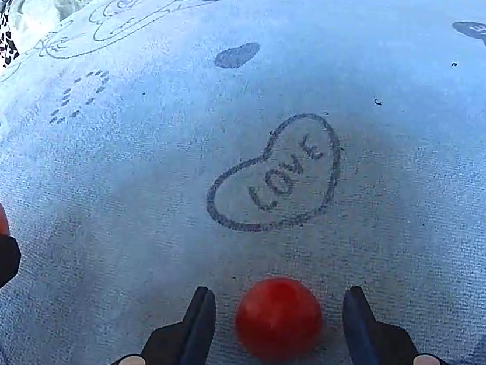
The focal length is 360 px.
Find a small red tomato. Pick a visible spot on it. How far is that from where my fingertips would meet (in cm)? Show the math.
Where the fingertips would meet: pixel (278, 306), depth ≈ 12.9 cm
Small red tomato: pixel (279, 327), depth ≈ 11.0 cm
Ahead = object depth - fingertip depth = 11.0 - 12.9 = -1.9 cm
Right of the fingertips ≈ 0.0 cm
Down from the fingertips ≈ 0.2 cm
Distance = √(ahead² + right² + down²) = √((-1.9)² + 0.0² + 0.2²) = 1.9 cm
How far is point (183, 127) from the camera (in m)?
0.205
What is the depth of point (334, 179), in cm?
16.8
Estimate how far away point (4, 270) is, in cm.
10.5
